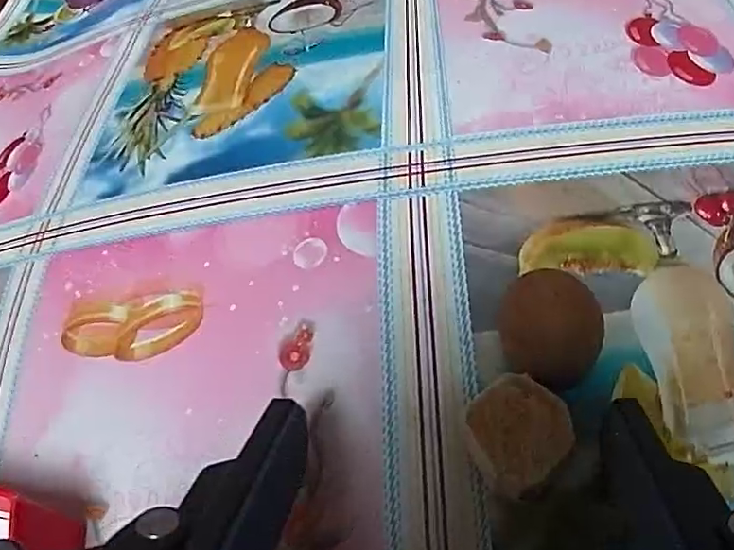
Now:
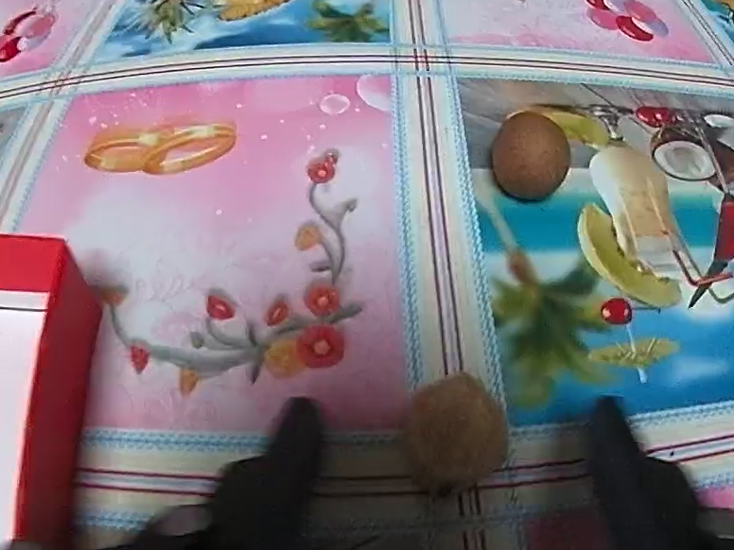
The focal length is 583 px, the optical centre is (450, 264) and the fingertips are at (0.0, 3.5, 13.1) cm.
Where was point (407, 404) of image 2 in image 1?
out of view
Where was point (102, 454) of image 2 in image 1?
out of view
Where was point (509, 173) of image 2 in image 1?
[513, 351]
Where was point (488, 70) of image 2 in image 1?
[499, 173]
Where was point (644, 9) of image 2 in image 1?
[703, 36]
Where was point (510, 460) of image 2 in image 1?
out of view
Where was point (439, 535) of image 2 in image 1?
out of view
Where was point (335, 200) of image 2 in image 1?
[309, 393]
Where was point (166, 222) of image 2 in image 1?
[139, 422]
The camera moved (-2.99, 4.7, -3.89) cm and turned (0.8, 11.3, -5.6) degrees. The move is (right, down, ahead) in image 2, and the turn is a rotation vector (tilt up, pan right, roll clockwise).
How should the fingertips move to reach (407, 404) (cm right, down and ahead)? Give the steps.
Match in image 1: out of view, so can't triangulate
Estimated depth ≈ 13.2 cm
Right of the camera = (x - centre x) × depth / focal length = (407 - 450) × 13.2 / 583 = -1.0 cm
Down from the camera = (y - centre y) × depth / focal length = (404 - 264) × 13.2 / 583 = 3.2 cm
Offset = (right, down, depth) - fingertips = (-1.0, 3.2, 13.2) - (0.0, 3.5, 13.1) = (-1.0, -0.3, 0.1) cm
Between the fingers? yes
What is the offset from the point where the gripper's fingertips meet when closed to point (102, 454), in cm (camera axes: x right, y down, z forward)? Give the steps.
Match in image 1: out of view, so can't triangulate
Estimated depth ≈ 11.4 cm
Right of the camera ≈ -8.2 cm
Down from the camera ≈ 4.5 cm
Offset = (right, down, depth) - fingertips = (-8.2, 4.5, 11.4) - (0.0, 3.5, 13.1) = (-8.2, 1.0, -1.7) cm
Between the fingers? no
